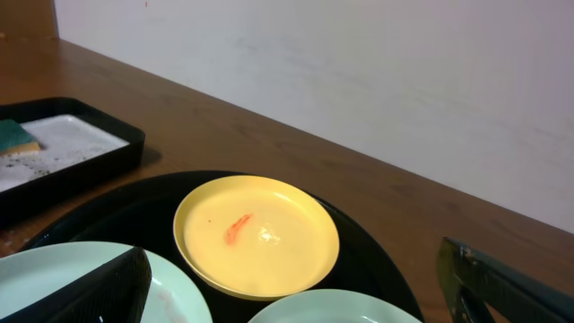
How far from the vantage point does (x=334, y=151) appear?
0.591 m

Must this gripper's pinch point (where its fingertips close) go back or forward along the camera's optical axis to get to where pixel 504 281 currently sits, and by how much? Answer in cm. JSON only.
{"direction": "back", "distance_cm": 2.8}

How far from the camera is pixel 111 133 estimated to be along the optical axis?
437 millimetres

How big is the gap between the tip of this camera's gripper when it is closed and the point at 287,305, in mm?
184

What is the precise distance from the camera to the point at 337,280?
1.006 feet

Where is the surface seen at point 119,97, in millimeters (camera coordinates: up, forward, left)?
(129, 593, 338)

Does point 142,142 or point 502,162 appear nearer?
point 142,142

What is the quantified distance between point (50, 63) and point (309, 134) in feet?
2.074

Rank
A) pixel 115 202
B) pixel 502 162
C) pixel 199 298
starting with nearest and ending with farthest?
pixel 199 298
pixel 115 202
pixel 502 162

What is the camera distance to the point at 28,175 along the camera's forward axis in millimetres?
332

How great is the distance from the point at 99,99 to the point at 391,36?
56.6 centimetres

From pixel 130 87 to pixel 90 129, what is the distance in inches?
9.78

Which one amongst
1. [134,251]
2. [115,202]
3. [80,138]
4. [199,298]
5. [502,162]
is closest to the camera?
[134,251]

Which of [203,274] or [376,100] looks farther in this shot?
[376,100]

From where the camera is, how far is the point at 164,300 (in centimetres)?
24.6

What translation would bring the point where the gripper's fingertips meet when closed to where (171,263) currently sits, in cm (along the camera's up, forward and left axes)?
(-5.8, 16.7, 10.2)

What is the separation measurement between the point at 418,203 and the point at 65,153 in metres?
0.538

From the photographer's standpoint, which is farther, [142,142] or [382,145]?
[382,145]

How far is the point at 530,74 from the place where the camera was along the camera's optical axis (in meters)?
0.473

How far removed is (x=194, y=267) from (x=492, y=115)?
54.5 cm

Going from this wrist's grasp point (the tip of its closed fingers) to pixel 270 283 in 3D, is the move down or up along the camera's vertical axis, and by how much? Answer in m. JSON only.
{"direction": "down", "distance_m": 0.086}

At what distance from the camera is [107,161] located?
35.7cm

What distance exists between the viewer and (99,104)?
55.0 centimetres

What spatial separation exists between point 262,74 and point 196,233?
41.6cm

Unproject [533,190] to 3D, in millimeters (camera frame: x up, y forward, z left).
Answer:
(-56, 533, -460)

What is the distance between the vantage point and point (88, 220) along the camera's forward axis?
0.985ft

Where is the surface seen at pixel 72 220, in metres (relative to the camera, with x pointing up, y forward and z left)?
(-0.061, 0.291, 0.215)
